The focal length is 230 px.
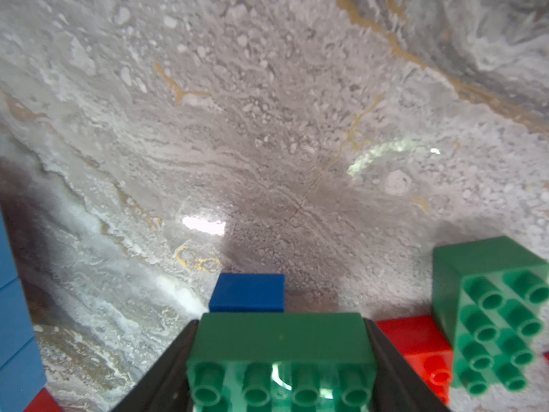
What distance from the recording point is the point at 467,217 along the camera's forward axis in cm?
9.8

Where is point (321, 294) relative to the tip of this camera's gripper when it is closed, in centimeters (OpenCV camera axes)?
(2.1, -0.7, 2.1)

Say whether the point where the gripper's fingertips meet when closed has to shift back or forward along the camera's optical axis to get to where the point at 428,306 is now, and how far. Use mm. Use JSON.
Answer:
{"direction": "forward", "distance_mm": 21}

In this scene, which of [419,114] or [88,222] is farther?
[88,222]

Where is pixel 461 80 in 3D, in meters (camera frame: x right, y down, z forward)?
(0.065, -0.041, 0.078)

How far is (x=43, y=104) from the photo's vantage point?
3.47 inches

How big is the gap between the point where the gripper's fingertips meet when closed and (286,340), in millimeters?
15

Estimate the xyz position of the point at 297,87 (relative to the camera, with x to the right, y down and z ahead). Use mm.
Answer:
(8, -40, 82)

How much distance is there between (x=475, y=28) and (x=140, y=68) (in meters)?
0.113

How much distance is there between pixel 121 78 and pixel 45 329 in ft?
0.466

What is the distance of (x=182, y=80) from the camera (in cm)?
8.3

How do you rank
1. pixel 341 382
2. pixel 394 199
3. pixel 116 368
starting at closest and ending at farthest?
pixel 341 382
pixel 394 199
pixel 116 368

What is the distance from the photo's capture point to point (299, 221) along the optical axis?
0.334 feet

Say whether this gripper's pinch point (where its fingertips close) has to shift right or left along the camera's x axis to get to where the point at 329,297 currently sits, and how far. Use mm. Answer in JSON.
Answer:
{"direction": "right", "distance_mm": 25}

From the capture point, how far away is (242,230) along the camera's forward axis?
0.105 meters

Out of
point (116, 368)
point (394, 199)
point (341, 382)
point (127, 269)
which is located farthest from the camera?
point (116, 368)

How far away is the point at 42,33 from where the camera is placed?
0.079 meters

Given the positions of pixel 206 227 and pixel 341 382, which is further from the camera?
pixel 206 227

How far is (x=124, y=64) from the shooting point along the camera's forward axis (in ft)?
0.269

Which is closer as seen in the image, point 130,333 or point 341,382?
point 341,382

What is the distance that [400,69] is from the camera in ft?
0.256

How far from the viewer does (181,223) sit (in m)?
0.105

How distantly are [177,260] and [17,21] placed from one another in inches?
3.84

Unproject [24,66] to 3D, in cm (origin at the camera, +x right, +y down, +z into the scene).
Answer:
(-9.0, -4.7, 8.4)

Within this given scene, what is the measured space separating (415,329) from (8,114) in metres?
0.196
